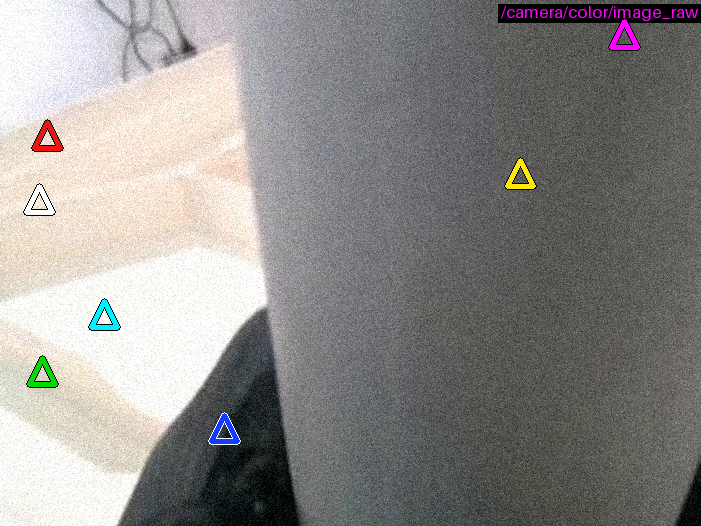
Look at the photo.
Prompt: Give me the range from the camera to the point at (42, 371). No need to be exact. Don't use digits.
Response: Twenty-three centimetres

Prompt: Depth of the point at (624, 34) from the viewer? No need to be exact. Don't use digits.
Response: Four centimetres

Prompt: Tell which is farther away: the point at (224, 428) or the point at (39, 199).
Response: The point at (39, 199)

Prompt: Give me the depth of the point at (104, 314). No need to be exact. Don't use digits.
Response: Twenty-six centimetres

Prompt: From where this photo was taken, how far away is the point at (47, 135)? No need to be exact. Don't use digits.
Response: Thirty-four centimetres

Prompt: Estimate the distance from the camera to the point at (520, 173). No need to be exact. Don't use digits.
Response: Four centimetres

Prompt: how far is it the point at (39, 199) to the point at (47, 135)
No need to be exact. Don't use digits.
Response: Five centimetres

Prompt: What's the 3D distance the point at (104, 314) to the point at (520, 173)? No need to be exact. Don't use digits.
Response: Twenty-four centimetres

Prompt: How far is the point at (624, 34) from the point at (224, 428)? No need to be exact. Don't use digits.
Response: Five centimetres

